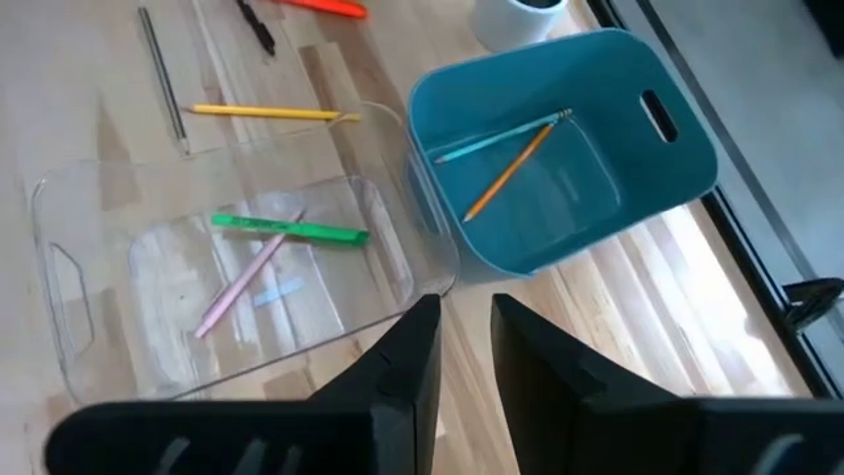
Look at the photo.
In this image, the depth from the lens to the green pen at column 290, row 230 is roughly 39.9 centimeters.
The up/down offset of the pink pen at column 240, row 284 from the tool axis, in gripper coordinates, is 11.4 centimeters down.
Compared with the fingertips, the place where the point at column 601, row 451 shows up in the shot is lower.
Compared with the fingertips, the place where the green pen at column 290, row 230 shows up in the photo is higher.
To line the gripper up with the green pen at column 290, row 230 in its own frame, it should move 14.2 centimeters to the left and 7.7 centimeters down.
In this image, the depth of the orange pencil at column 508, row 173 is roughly 47.7 centimeters.
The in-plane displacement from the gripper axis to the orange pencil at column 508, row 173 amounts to 7.5 centimeters to the right and 4.4 centimeters down.
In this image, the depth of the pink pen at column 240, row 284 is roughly 37.7 centimeters.
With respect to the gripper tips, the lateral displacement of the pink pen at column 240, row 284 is 17.9 centimeters to the left.
